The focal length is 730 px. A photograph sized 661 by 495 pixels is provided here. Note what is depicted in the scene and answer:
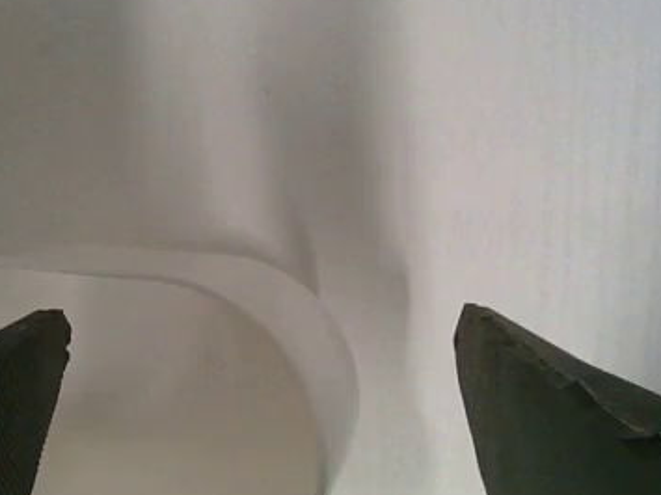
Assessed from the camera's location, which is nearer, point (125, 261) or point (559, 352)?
point (559, 352)

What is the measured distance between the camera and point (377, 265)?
0.607 feet

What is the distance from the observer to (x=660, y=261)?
18.0 cm

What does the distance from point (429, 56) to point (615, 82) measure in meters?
0.043

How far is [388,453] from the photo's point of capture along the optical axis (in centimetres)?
19.2

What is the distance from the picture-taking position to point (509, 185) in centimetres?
18.0

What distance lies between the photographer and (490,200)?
0.181 meters

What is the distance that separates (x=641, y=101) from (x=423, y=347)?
77 mm

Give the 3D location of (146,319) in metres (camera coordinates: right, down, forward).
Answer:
(-0.046, 0.018, 0.178)

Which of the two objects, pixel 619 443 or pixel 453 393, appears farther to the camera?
pixel 453 393

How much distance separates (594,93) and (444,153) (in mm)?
37

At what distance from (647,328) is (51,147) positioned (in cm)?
15.5

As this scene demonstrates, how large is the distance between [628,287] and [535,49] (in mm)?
61

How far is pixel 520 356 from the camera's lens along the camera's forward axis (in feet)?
0.391

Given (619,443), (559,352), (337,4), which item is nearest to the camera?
(619,443)

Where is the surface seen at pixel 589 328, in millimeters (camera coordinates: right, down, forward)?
(62, 20, 184)

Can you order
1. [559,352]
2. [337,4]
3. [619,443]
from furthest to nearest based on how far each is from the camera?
[337,4] → [559,352] → [619,443]

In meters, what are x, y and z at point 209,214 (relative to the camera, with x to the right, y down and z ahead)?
(-0.031, -0.008, 0.186)

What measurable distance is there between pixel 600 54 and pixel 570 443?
106mm

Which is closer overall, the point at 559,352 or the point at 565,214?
the point at 559,352

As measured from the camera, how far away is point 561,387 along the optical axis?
10.3cm

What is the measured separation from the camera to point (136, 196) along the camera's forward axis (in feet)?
0.610

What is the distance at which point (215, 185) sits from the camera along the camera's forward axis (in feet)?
0.605
